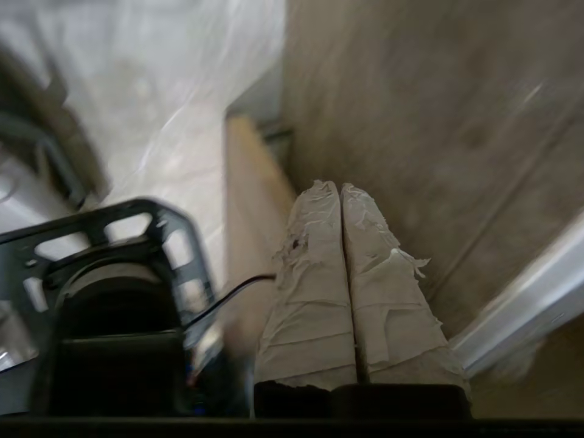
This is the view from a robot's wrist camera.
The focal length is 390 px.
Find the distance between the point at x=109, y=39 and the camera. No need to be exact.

24 inches

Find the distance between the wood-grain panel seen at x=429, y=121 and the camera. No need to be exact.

18 inches

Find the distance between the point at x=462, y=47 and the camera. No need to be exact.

15 inches

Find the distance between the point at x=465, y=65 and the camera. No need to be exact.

15 inches

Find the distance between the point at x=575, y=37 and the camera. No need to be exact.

11 inches

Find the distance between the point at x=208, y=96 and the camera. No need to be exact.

30 inches

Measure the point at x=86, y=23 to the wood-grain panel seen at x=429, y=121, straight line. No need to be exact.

20 inches

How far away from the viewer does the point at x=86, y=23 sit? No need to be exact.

22 inches

